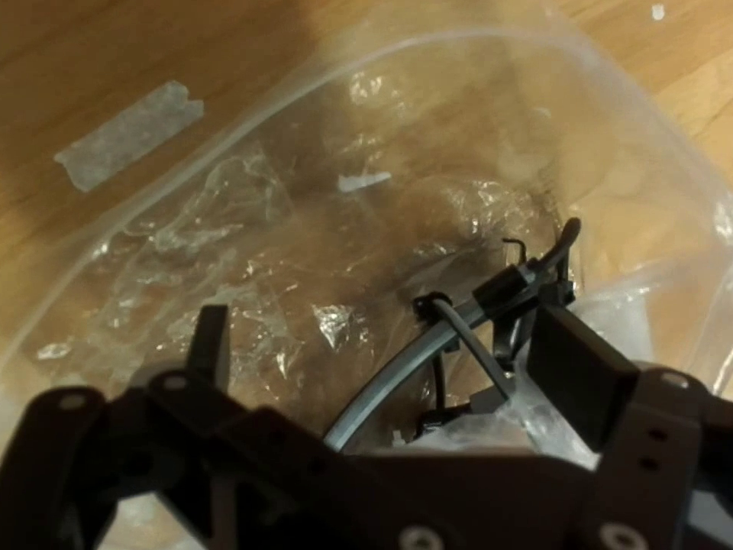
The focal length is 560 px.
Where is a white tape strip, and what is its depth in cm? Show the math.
Pixel: (151, 121)
Opposite edges: (69, 175), (187, 98)
Span in the image = √((187 − 69)² + (175 − 98)²) = 141 px
Physical span ≈ 4.0 cm
Depth = focal length × physical span ÷ span in the image = 560 × 4.0 ÷ 141 = 15.9 cm
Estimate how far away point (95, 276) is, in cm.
17.6
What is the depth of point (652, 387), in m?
0.113
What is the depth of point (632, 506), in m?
0.073
